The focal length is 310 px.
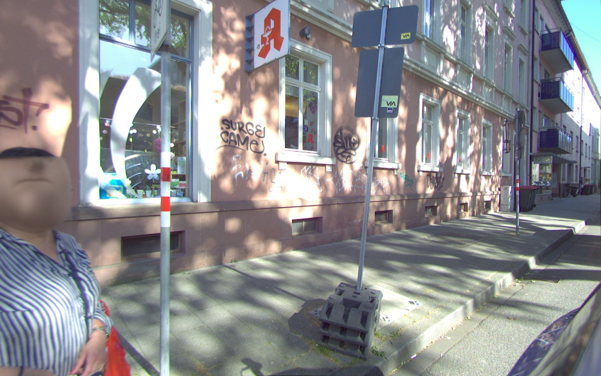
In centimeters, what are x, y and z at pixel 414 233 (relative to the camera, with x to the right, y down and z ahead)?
(276, 111, 730)

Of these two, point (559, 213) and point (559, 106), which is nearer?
point (559, 213)

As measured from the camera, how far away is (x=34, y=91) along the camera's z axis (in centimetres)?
320

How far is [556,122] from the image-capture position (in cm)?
2178

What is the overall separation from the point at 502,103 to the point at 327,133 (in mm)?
11335

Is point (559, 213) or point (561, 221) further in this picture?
point (559, 213)

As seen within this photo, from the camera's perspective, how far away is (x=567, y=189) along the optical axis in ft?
80.7

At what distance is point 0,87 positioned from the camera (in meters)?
3.04

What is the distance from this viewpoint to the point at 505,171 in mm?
13599

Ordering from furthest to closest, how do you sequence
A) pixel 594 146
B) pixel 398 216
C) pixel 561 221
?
1. pixel 594 146
2. pixel 561 221
3. pixel 398 216

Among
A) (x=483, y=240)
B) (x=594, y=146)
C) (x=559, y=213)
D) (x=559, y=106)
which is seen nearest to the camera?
(x=483, y=240)

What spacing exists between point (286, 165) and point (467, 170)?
813cm

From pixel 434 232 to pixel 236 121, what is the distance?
5.60 metres

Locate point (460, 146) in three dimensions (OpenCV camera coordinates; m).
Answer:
(5.74, -1.29, 10.90)

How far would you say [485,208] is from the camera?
39.1ft

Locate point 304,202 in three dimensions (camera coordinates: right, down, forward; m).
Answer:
(0.14, 0.32, 5.63)

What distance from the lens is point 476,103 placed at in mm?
11386

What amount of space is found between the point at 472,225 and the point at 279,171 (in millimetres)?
6391

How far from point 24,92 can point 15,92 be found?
0.20 feet

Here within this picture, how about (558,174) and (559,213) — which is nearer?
(559,213)

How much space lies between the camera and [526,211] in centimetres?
1324

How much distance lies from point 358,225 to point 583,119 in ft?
121

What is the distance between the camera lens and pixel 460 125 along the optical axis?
442 inches
